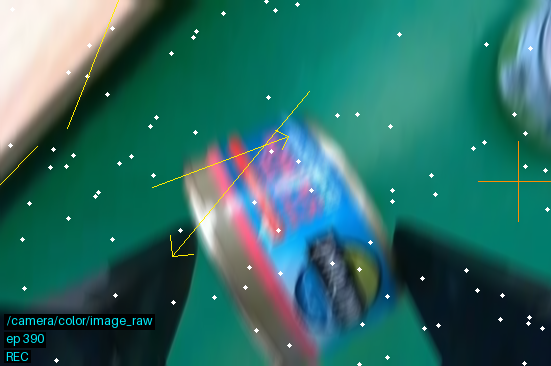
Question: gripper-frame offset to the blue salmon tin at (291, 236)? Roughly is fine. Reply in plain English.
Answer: 0 in to the left, 1 in up and 1 in back to get there.

